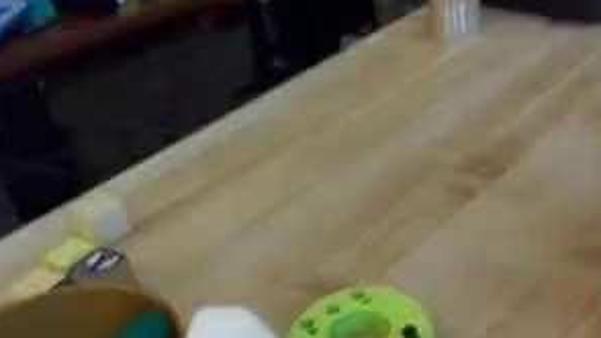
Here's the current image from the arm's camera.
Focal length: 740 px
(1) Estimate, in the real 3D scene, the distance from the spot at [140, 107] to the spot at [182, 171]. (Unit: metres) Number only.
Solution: 2.401
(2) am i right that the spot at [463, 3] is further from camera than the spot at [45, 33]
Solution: No
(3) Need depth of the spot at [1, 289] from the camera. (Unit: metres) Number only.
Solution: 0.618
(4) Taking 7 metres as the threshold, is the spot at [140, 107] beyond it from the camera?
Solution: No
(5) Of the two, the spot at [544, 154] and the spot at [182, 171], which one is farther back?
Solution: spot at [182, 171]
